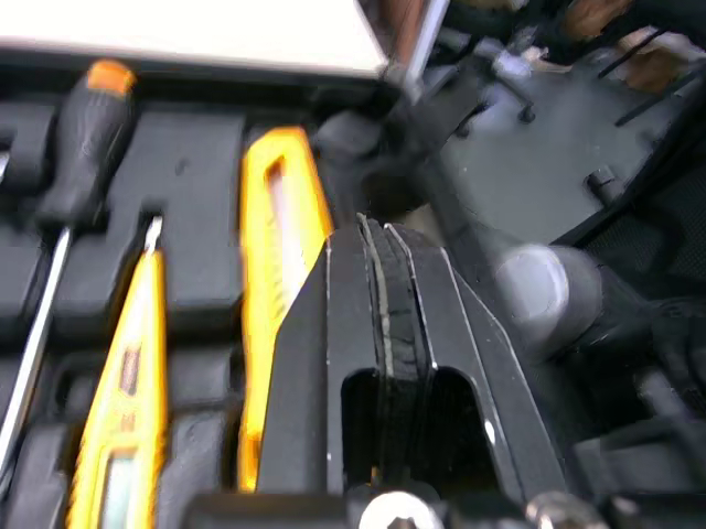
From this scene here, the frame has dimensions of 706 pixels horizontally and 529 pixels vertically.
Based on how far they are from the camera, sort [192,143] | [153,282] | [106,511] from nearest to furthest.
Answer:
[106,511] < [153,282] < [192,143]

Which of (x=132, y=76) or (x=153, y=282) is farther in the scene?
(x=132, y=76)

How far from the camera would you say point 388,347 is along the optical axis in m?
0.060

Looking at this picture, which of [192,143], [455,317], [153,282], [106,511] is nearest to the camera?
[455,317]

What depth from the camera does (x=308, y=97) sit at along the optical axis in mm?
198

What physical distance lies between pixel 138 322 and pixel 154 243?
0.104ft

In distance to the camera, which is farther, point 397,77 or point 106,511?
point 397,77

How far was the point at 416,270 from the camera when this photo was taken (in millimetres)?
71

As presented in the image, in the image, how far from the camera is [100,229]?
0.139m

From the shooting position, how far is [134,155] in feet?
0.538

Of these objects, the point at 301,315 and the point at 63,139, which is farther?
the point at 63,139

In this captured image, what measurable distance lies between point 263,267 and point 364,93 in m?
0.111

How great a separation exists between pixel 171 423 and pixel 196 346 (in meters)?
0.024

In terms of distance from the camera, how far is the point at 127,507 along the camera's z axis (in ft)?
0.303

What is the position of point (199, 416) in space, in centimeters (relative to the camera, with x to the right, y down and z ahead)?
(-4.0, 4.0, 11.1)

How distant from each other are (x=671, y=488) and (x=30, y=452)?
0.172 meters

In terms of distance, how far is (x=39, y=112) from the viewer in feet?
0.537

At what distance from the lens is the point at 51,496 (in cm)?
9.0

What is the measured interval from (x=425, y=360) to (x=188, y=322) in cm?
8.8

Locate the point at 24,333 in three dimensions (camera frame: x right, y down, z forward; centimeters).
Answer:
(-8.9, 1.9, 11.5)

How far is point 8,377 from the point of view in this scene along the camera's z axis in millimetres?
106

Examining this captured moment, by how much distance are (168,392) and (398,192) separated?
0.391ft

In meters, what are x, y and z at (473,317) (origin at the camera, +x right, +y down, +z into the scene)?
(0.018, 0.008, 0.065)
